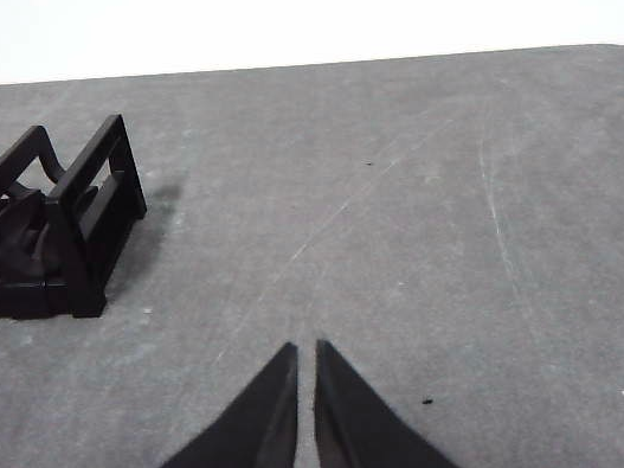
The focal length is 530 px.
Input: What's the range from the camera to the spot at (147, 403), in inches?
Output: approximately 10.1 in
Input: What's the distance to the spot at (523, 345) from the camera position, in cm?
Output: approximately 27.6 cm
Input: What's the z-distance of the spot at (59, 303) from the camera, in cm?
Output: approximately 30.8 cm
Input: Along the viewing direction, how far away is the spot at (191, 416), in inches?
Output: approximately 9.8 in
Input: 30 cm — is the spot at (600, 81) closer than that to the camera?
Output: no
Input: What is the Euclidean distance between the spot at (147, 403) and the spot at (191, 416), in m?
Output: approximately 0.024 m
